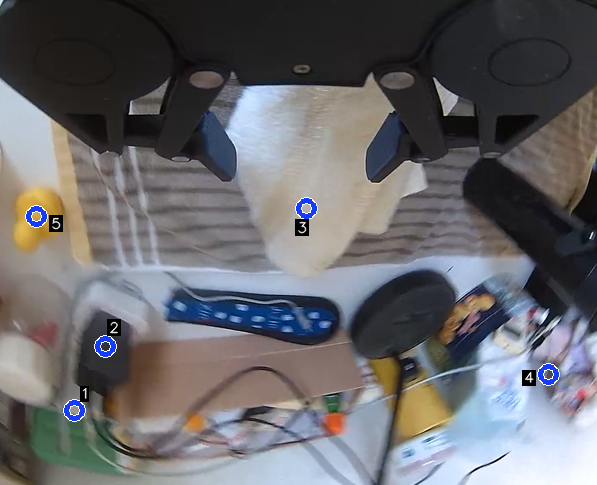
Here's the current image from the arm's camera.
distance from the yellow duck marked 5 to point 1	8 inches
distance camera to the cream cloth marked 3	8 inches
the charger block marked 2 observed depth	9 inches
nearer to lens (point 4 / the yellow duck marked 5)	the yellow duck marked 5
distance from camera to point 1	9 inches
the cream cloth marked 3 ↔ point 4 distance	30 inches
